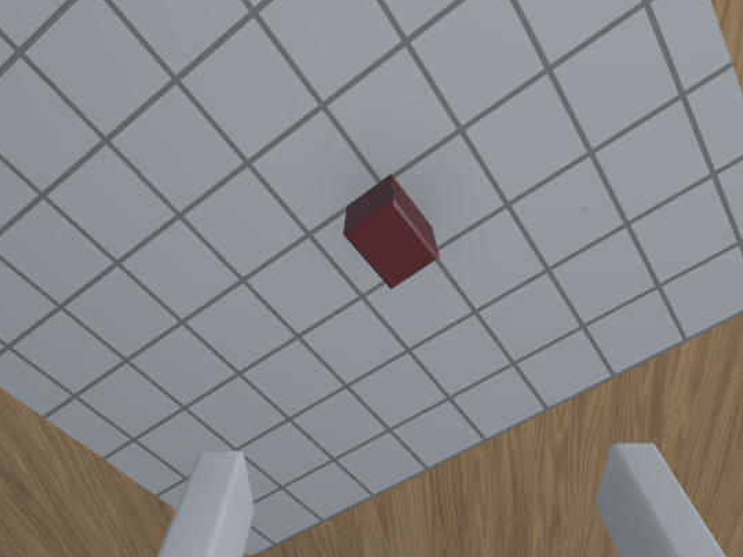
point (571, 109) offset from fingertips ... right: 7.5 cm, then up: 5.1 cm, then forward: 15.2 cm
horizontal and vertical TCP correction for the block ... left: 0.5 cm, then up: 0.9 cm
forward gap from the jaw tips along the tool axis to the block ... 11.7 cm
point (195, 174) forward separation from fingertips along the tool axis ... 15.2 cm
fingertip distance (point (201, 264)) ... 18.3 cm
